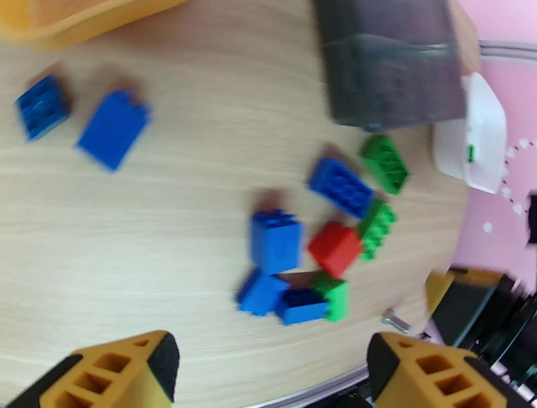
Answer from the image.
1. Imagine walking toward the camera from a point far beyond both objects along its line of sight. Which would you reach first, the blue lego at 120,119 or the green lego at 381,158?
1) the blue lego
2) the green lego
2
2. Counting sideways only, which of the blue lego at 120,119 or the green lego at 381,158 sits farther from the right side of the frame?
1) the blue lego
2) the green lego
1
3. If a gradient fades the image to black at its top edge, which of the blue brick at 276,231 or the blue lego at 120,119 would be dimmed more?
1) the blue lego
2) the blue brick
1
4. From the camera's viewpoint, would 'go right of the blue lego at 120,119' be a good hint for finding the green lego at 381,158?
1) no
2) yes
2
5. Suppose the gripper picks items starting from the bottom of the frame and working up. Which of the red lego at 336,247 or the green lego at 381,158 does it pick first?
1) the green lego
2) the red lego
2
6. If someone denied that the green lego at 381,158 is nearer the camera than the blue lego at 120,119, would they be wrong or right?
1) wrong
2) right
2
